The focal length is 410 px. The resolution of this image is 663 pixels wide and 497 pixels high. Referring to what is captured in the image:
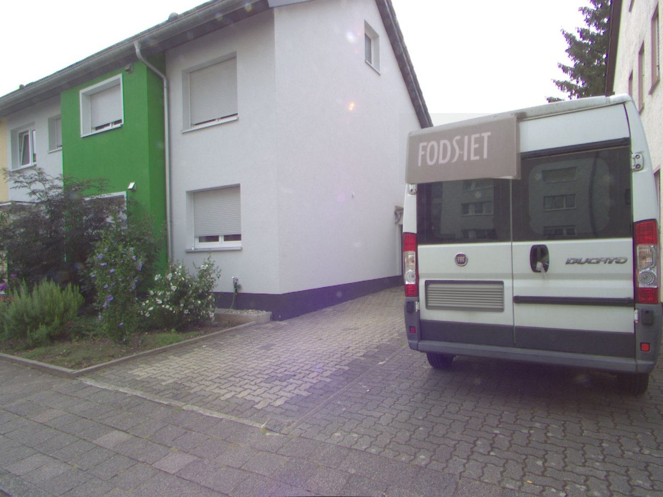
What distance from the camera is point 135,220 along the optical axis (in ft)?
26.7

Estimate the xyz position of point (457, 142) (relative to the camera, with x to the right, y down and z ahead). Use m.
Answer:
(1.18, -0.95, 3.84)

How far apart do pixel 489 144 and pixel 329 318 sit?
5289mm

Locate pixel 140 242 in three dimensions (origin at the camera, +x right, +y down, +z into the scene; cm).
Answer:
(-362, -11, 764)

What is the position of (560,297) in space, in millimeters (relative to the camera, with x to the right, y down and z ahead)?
(1874, 393, 3363)

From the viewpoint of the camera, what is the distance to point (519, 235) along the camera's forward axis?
3495 millimetres

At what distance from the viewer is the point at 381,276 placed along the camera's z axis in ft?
40.7

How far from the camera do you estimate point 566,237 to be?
10.9 ft

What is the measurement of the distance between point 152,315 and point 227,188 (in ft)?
10.5

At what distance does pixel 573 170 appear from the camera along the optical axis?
130 inches

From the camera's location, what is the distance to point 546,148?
345cm

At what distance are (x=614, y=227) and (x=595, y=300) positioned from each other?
55 centimetres

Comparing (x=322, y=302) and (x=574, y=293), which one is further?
(x=322, y=302)

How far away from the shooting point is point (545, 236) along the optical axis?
3.41 metres

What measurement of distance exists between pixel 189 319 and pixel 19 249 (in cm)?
373

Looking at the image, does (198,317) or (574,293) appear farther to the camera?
(198,317)

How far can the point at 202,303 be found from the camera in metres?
7.09

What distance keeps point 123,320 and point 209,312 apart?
169 centimetres

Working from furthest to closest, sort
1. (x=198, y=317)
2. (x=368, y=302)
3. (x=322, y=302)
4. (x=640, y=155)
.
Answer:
(x=368, y=302)
(x=322, y=302)
(x=198, y=317)
(x=640, y=155)

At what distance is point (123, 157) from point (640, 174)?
9916mm

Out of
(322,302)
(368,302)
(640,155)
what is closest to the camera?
(640,155)

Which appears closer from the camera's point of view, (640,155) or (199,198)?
(640,155)

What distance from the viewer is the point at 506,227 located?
11.5 ft
